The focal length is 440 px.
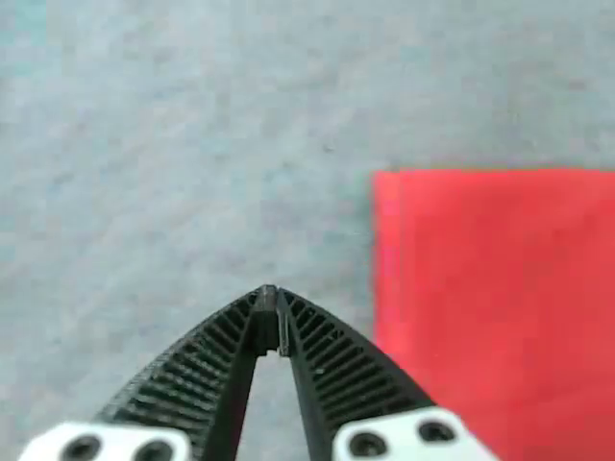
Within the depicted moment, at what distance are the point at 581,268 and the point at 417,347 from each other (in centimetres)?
8.1

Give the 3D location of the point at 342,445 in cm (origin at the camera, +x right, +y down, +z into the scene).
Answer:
(0.7, 3.5, 7.1)

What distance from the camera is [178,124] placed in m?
0.189

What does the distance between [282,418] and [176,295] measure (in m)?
0.068

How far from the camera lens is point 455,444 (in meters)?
0.072

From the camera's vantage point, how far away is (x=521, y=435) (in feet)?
0.613

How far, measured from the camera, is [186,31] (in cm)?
19.2

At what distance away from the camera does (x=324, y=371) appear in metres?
0.092

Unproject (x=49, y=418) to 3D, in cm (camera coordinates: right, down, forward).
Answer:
(-10.1, 7.8, 17.8)

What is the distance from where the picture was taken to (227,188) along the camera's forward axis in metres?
0.188

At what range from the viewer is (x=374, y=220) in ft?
0.625

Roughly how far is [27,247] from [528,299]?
21.4cm

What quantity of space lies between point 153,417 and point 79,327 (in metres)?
0.121

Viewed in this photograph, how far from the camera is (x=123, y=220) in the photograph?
0.185 m

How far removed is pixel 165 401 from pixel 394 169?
0.141m

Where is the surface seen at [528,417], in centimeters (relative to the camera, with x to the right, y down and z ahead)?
(9.9, 8.2, 18.8)

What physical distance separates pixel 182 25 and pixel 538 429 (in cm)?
23.3

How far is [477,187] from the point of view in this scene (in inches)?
7.63
